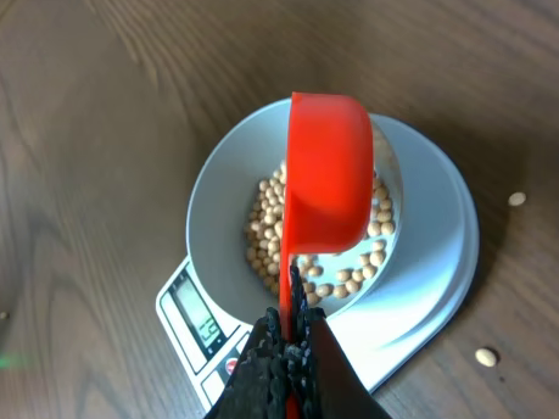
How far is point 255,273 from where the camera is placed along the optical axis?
0.232m

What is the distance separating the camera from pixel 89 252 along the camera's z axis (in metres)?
0.391

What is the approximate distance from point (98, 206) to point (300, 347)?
377 millimetres

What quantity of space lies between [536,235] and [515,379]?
75mm

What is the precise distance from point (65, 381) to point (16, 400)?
0.073 m

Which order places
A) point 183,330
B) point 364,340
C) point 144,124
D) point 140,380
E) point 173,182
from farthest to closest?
point 144,124 → point 173,182 → point 140,380 → point 183,330 → point 364,340

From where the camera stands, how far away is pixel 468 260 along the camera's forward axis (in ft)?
0.663

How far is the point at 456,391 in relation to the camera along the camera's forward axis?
0.209 metres

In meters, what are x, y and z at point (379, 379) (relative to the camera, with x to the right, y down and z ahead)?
(0.053, 0.090, 0.211)

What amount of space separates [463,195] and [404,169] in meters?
0.033

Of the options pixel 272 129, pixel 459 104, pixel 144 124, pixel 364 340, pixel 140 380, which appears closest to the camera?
pixel 364 340

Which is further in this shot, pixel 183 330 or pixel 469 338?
pixel 183 330

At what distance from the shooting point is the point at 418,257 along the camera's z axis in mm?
200

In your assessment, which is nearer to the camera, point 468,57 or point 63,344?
point 468,57

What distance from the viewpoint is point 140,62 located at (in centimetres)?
44.2

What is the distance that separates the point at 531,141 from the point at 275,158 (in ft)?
0.487

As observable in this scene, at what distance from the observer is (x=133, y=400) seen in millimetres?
312

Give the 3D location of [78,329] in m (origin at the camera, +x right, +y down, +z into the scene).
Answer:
(-0.188, 0.112, 0.367)

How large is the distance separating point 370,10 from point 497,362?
26.2cm

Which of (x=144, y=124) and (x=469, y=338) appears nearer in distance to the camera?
(x=469, y=338)

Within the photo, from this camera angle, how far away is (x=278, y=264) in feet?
0.738

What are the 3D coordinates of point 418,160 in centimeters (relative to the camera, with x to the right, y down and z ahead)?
(7.5, -2.7, 21.3)

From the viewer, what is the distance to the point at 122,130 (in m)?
0.422
